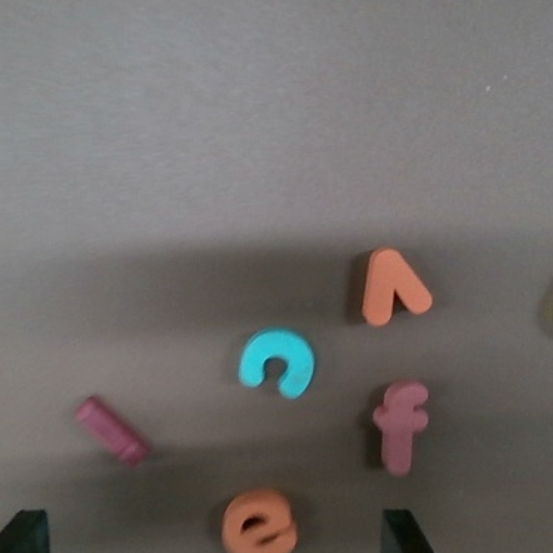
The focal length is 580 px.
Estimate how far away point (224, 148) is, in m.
0.187
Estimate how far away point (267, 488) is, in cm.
21.0
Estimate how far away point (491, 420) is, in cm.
20.9
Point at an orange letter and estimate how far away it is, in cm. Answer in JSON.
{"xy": [258, 530], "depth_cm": 20.5}
